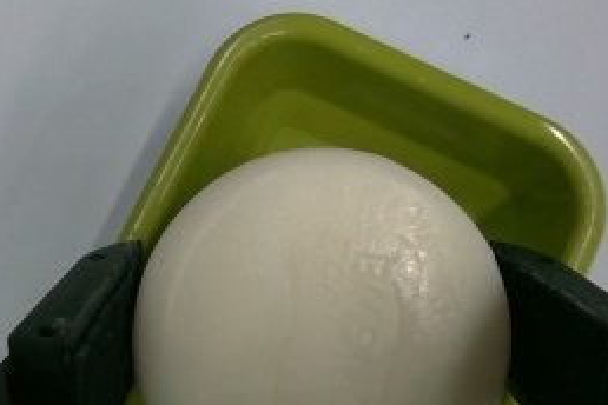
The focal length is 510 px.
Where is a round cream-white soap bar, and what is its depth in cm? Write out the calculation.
Position in the image: (321, 340)
Endpoints: (135, 336), (507, 336)
Size in the image = 507 - 135 = 372 px
Actual size: about 6.0 cm
Depth = focal length * actual size / size in the image = 510 * 6.0 / 372 = 8.2 cm
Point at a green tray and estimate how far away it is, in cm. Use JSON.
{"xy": [305, 85], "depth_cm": 13.2}
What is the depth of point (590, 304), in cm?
7.2
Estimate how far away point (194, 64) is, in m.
0.153
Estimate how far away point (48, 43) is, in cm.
15.3
